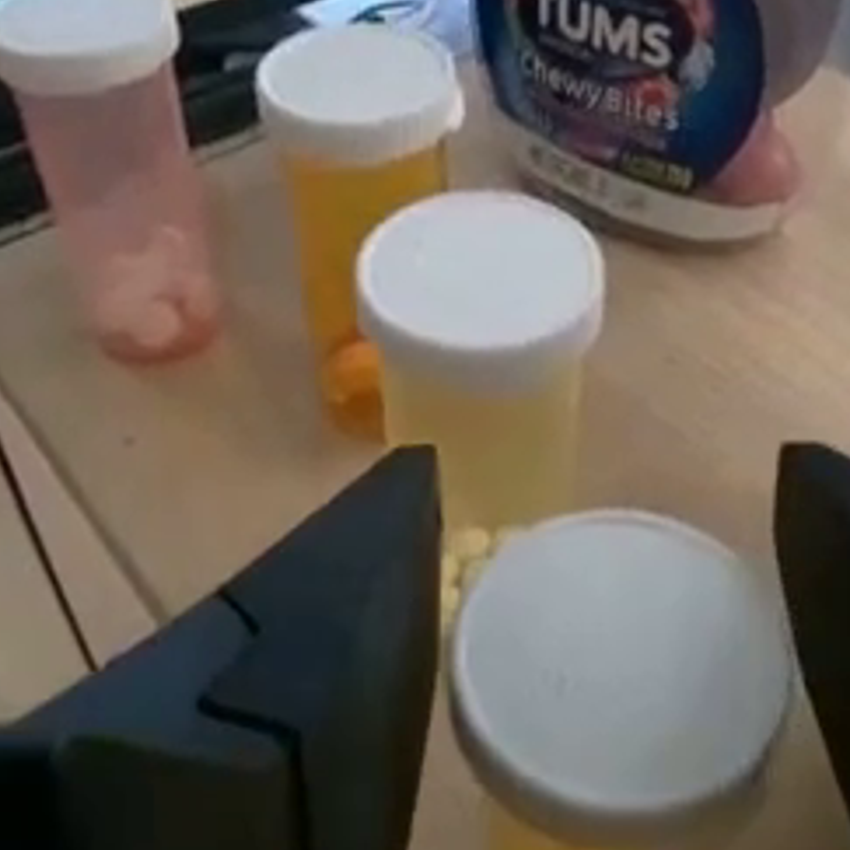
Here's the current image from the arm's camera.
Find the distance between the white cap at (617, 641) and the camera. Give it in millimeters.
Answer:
The depth is 88 mm.
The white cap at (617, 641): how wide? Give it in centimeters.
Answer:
2.5 cm wide.
